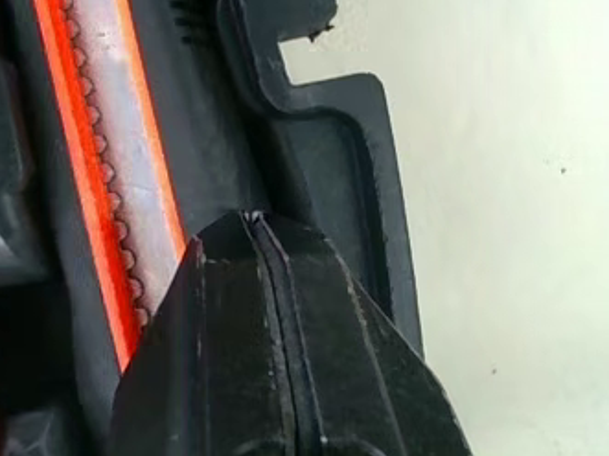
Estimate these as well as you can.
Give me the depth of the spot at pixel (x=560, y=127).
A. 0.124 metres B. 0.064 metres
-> A
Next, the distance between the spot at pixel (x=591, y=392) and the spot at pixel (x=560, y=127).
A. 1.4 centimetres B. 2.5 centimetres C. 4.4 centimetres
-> C
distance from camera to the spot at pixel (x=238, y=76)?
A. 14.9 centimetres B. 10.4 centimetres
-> B
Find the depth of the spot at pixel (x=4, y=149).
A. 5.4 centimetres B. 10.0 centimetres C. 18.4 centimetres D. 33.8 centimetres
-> B
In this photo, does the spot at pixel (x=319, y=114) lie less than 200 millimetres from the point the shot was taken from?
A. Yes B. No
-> A
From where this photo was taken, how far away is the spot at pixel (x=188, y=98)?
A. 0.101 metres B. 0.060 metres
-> A
